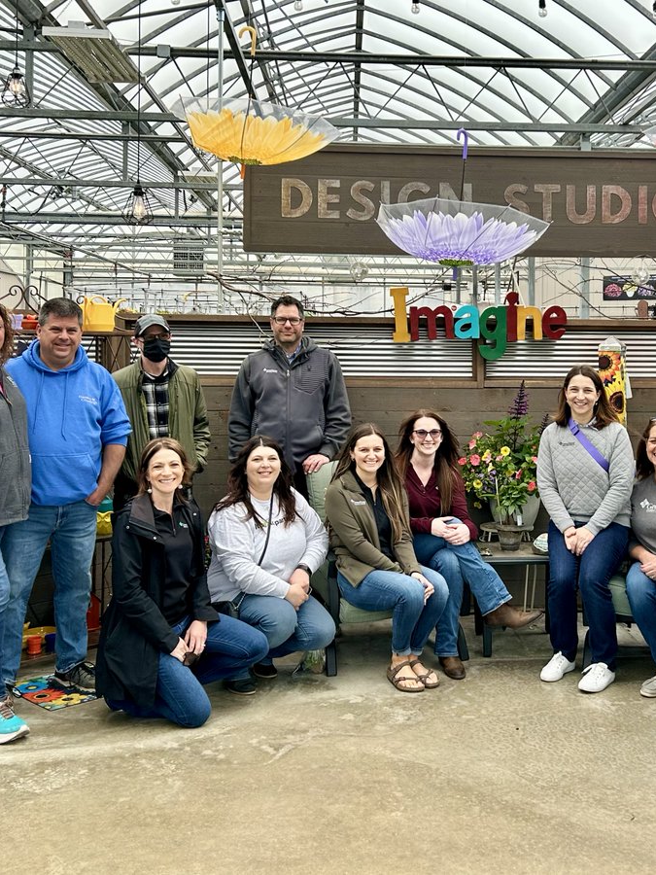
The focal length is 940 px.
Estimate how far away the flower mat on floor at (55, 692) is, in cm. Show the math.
Edges: (14, 688), (95, 699)
Real span ≈ 33.1 cm
Span in the image = √((95 − 14)² + (699 − 688)²) = 82 px
Distance = focal length × real span ÷ span in the image = 940 × 33.1 ÷ 82 = 379.4 cm
